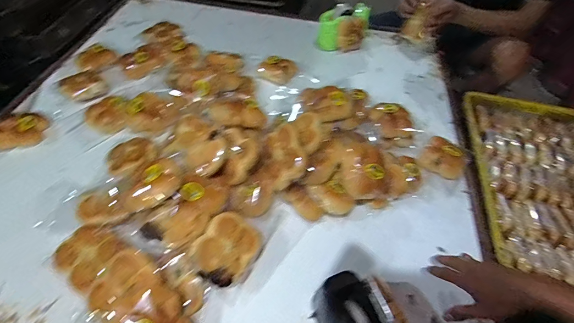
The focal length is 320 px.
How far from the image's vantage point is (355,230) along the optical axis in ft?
2.229

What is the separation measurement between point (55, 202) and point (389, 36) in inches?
44.53

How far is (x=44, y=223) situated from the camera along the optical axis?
2.175 ft

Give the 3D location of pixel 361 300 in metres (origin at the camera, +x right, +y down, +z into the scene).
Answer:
(0.121, 0.225, 0.522)

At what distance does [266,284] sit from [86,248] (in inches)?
13.46

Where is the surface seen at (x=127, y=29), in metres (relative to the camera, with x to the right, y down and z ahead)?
(-0.559, -0.463, 1.132)

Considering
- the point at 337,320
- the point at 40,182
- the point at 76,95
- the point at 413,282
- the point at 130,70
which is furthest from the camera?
the point at 130,70

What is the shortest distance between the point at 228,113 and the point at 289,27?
23.41 inches

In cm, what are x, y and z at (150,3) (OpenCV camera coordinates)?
(-51.7, -60.0, 122.3)

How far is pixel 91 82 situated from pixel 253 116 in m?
0.490

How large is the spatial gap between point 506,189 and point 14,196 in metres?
1.171

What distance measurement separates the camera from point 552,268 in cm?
69.8

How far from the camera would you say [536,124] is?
99.7 centimetres

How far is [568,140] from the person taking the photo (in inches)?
37.71

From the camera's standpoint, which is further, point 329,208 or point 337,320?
point 329,208

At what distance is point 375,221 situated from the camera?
69.6 centimetres

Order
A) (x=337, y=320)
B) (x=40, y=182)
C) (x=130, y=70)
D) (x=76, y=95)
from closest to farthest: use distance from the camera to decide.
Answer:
1. (x=337, y=320)
2. (x=40, y=182)
3. (x=76, y=95)
4. (x=130, y=70)

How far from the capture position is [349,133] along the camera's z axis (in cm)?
80.9

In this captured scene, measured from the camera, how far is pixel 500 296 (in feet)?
1.553

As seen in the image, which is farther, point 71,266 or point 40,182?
point 40,182

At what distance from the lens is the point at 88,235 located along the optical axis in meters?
0.609

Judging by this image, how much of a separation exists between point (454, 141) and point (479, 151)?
0.216 feet
